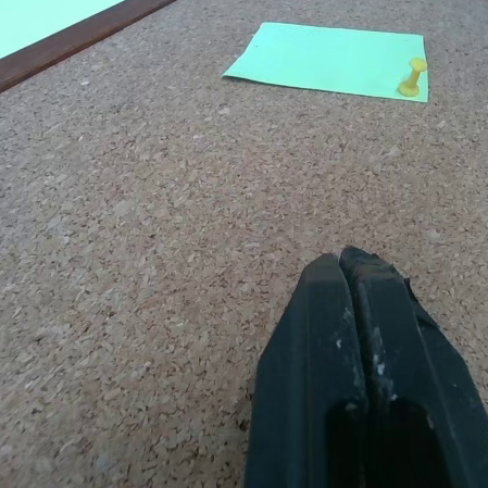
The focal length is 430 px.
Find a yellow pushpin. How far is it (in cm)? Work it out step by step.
Location: (413, 76)
Edge pixels: (405, 96), (422, 58)
Size in the image = sqrt((422 - 405)^2 + (96 - 58)^2) = 42 px
True size: about 1.6 cm
Distance = focal length * true size / size in the image = 430 * 1.6 / 42 = 16.4 cm
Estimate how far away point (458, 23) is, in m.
0.205
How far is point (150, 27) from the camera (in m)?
0.192
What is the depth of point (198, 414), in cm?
8.3
